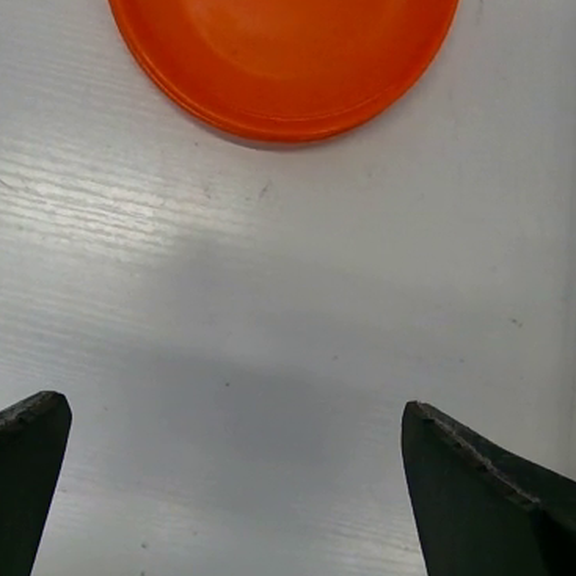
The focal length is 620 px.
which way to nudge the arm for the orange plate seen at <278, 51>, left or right right
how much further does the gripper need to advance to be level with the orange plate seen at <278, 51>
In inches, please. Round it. about 8in
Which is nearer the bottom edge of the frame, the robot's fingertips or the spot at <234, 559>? the spot at <234, 559>
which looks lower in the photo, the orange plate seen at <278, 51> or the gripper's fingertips the gripper's fingertips
